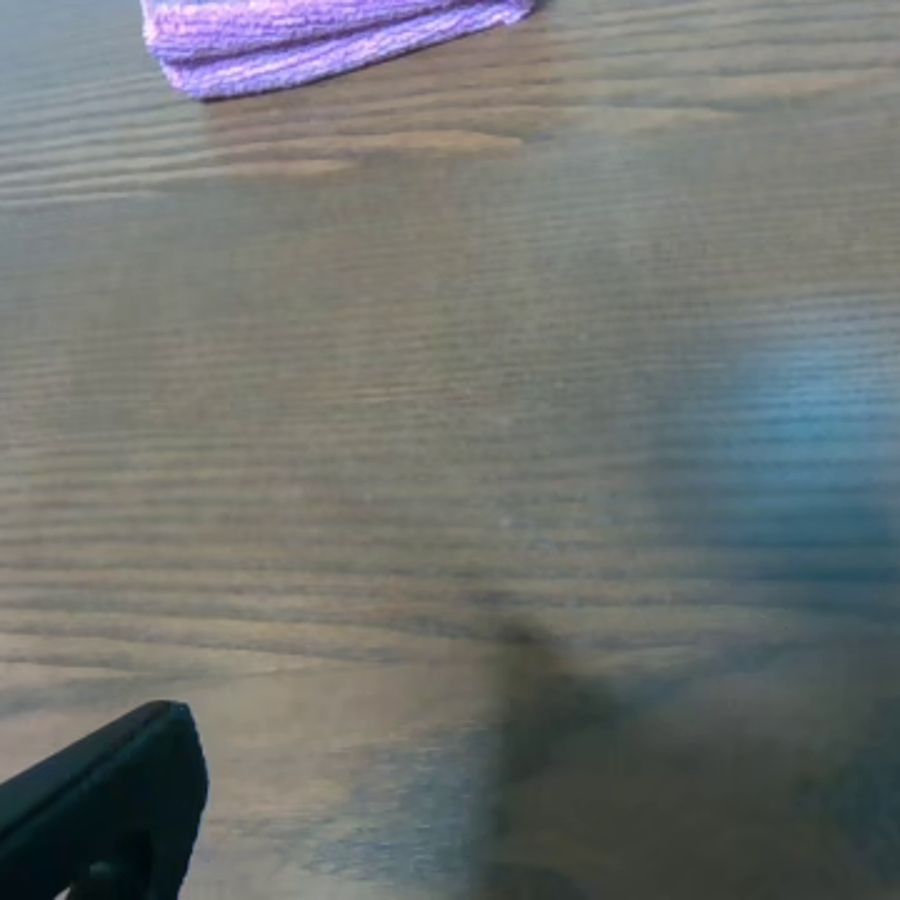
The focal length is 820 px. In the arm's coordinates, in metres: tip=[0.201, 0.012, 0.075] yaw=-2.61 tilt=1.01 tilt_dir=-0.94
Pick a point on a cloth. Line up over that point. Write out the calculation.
Cloth: pixel (253, 46)
Where the gripper would land: (608, 829)
Gap right in the image ≈ -0.124 m
Gap up in the image ≈ 0.264 m
Image right, in the arm's axes = (cos(yaw), sin(yaw)) = (cos(-2.61), sin(-2.61)) = (-0.862, -0.507)
Image up, in the arm's axes = (-sin(yaw), cos(yaw)) = (0.507, -0.862)
Move = gap right · image right + gap up · image up = -0.124 · (-0.862, -0.507) + 0.264 · (0.507, -0.862) = (0.241, -0.165) m
Target = tip + move = (0.201, 0.012) + (0.241, -0.165) = (0.442, -0.153) m
Length of the move = √(0.241² + (-0.165)²) = 0.292 m
Lined up already (within 0.02 m)? 0.292 ≥ 0.02, so no
